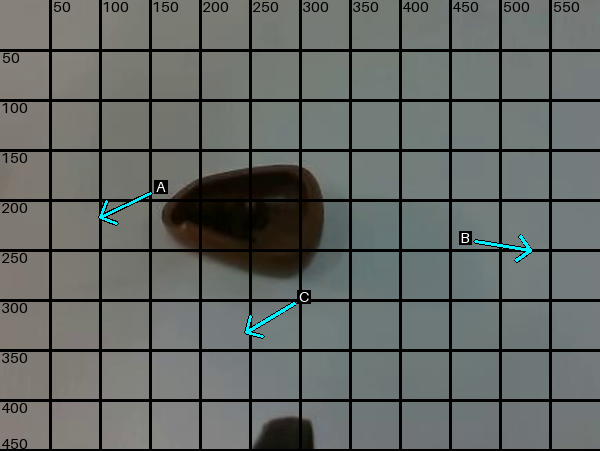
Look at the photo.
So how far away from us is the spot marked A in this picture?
About 52.5 cm
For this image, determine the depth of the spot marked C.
About 46.4 cm
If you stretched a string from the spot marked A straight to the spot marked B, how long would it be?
About 26.3 cm
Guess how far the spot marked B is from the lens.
About 49.6 cm
